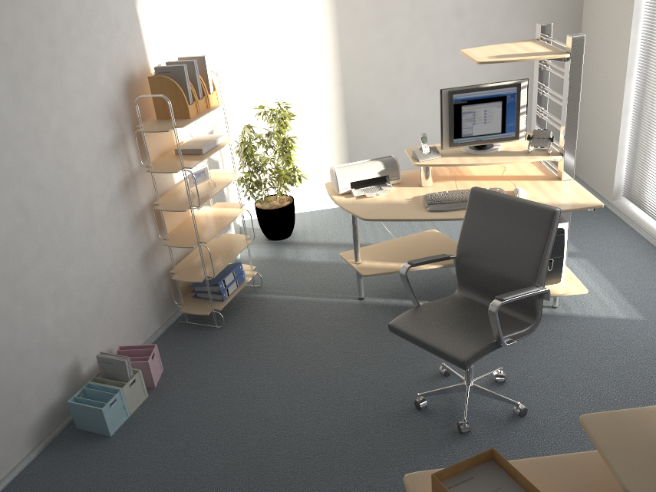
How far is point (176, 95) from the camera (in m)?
4.062
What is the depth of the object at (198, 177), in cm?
441.5
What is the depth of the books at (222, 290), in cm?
479.7
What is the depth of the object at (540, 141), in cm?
411.5
